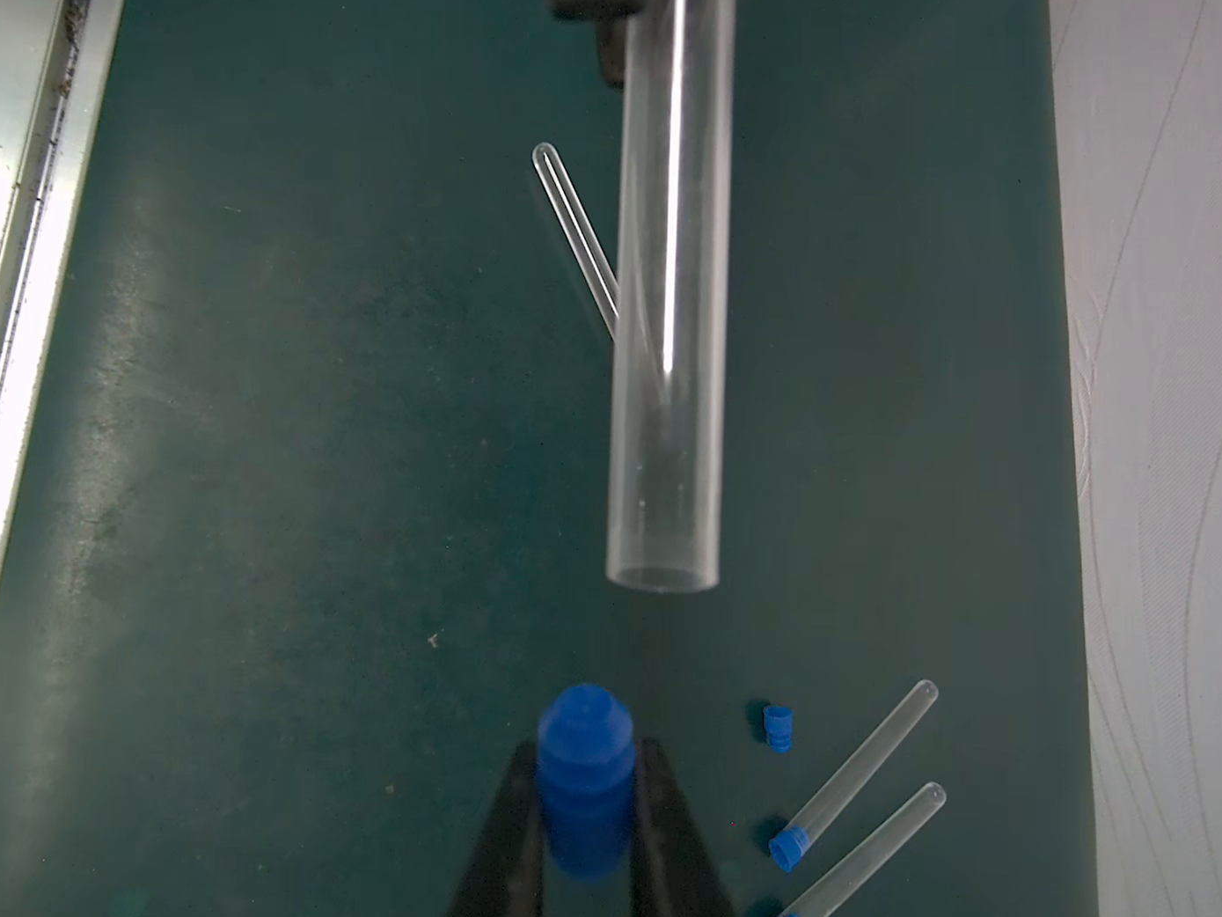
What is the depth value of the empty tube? 340 mm.
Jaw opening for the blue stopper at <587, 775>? 14 mm.
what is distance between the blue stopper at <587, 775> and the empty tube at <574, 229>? 303 mm.
